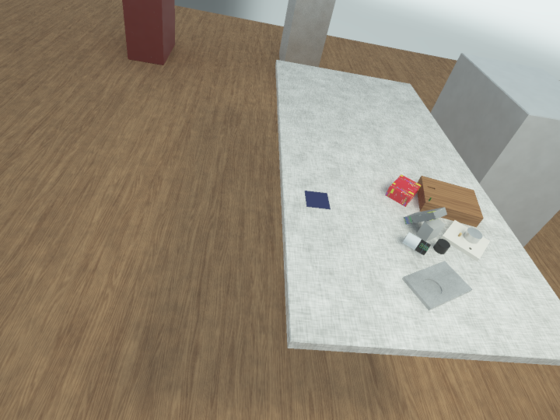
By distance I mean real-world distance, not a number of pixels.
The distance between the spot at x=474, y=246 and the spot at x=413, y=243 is 0.193 m.
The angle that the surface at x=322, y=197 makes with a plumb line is 90 deg.
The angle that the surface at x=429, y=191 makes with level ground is 1 deg.
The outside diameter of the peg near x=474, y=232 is 0.042 m.
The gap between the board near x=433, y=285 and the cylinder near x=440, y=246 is 0.030 m.
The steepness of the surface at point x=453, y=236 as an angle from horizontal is 1 deg.
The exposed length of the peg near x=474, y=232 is 0.021 m.
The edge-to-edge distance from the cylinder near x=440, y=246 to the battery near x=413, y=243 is 0.025 m.
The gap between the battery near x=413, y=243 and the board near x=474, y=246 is 0.080 m.
